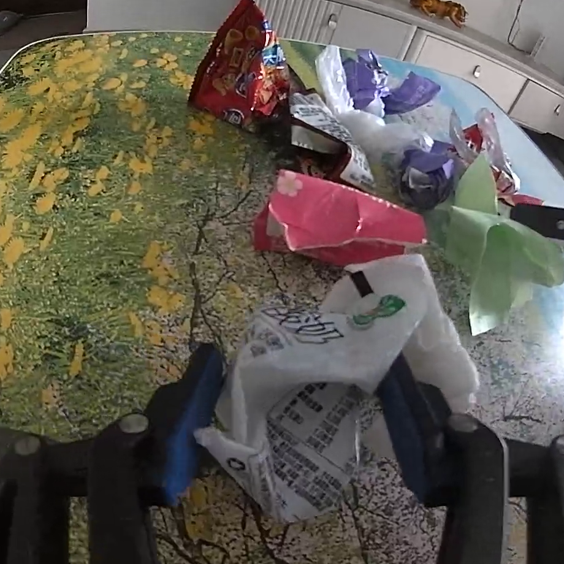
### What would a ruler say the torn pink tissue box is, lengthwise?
Looks like 0.071 metres.

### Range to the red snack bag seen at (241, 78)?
0.227 metres from the camera.

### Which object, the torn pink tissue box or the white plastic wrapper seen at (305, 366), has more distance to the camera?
Probably the torn pink tissue box.

